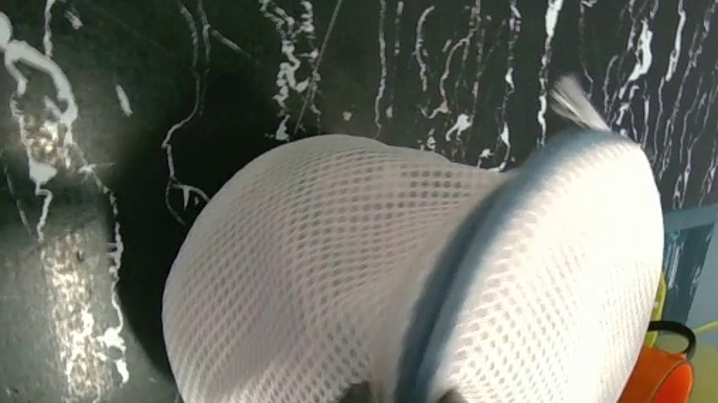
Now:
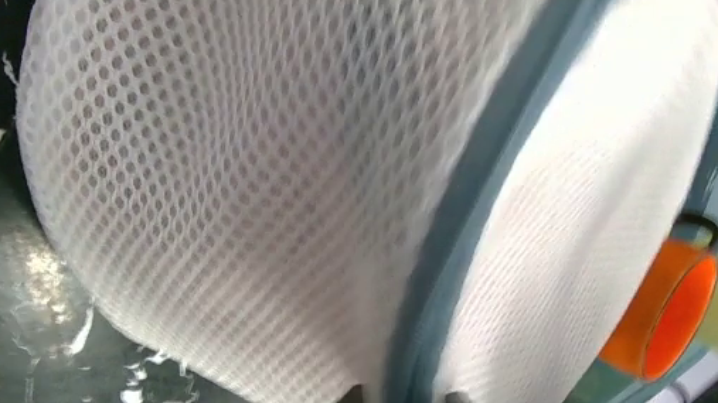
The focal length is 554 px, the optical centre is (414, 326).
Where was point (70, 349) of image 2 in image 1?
out of view
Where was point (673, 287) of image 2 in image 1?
[654, 390]
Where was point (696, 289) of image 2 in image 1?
[675, 387]
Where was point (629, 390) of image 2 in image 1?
out of view
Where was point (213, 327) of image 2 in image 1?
out of view
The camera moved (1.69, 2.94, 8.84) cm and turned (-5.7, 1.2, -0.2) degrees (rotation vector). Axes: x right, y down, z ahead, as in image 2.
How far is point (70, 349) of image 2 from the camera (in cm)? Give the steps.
In image 1: out of view, so can't triangulate
Depth by eye ≈ 20.2 cm
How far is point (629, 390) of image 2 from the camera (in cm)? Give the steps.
In image 1: out of view, so can't triangulate
Depth by eye ≈ 44.5 cm
